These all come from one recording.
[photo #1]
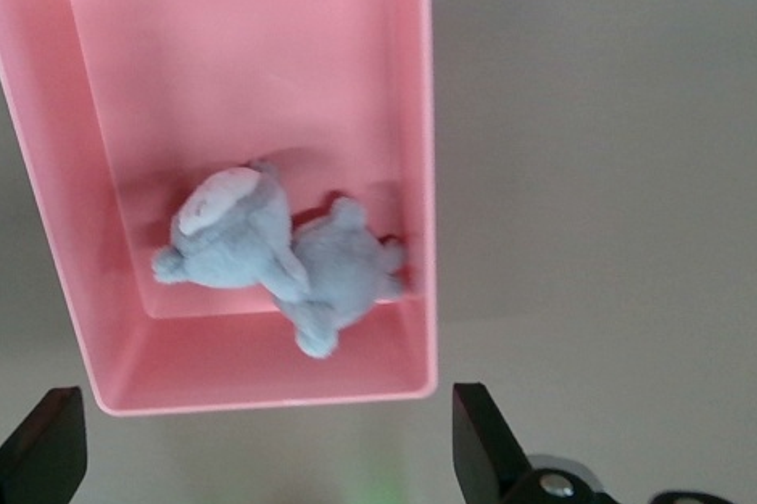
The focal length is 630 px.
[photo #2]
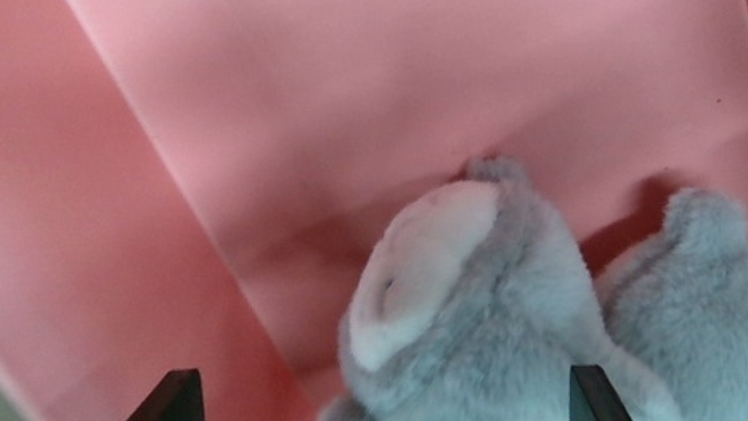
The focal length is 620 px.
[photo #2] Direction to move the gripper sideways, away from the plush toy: left.
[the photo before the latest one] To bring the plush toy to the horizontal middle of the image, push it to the right.
